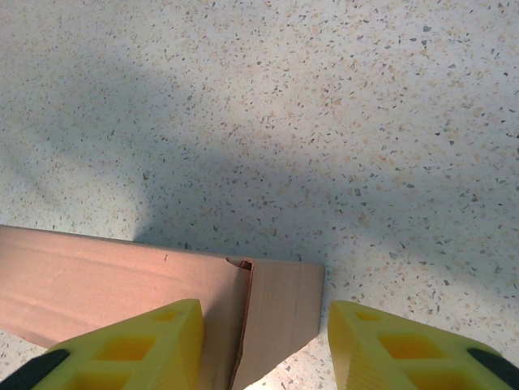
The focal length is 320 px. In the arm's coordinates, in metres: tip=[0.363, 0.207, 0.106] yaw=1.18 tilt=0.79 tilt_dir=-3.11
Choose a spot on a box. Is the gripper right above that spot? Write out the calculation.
Box: pixel (69, 284)
Going straight down, the gripper lands at: (332, 297)
Gap right in the image ≈ -0.085 m
Gap up in the image ≈ 0.009 m
Image right, in the arm's axes = (cos(yaw), sin(yaw)) = (cos(1.18), sin(1.18)) = (0.381, 0.925)
Image up, in the arm's axes = (-sin(yaw), cos(yaw)) = (-0.925, 0.381)
Move = gap right × image right + gap up × image up = -0.085 × (0.381, 0.925) + 0.009 × (-0.925, 0.381) = (-0.041, -0.075) m
Target = tip + move = (0.363, 0.207) + (-0.041, -0.075) = (0.322, 0.132) m
Distance to move = √((-0.041)² + (-0.075)²) = 0.085 m
Lined up (within 0.02 m)? 0.085 ≥ 0.02, so no
